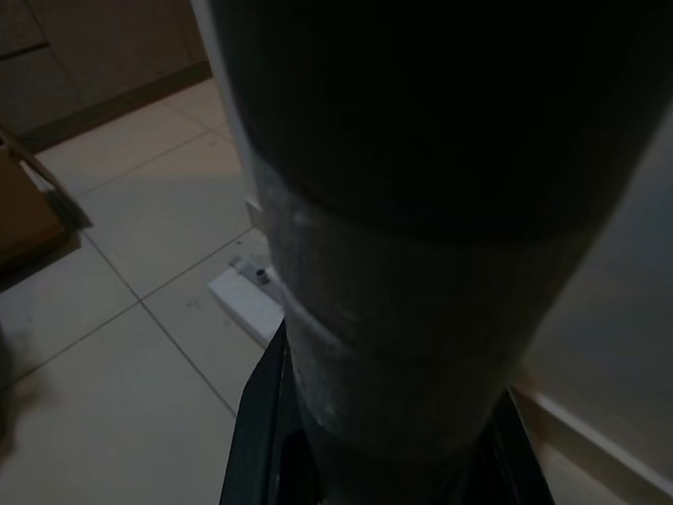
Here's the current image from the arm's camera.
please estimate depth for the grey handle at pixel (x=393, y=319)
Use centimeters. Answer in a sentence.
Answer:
Relative to the camera, the grey handle at pixel (x=393, y=319) sits at a depth of 4.9 cm.
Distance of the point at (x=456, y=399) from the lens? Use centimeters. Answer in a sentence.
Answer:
The distance between the lens and the point at (x=456, y=399) is 5.7 cm.
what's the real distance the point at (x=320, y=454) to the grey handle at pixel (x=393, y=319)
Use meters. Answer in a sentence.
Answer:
The actual distance between the point at (x=320, y=454) and the grey handle at pixel (x=393, y=319) is close to 0.031 m.
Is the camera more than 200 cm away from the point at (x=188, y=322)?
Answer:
No
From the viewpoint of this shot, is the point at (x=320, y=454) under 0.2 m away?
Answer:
Yes
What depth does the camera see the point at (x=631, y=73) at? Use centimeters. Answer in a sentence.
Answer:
The distance from the camera to the point at (x=631, y=73) is 3.9 cm.
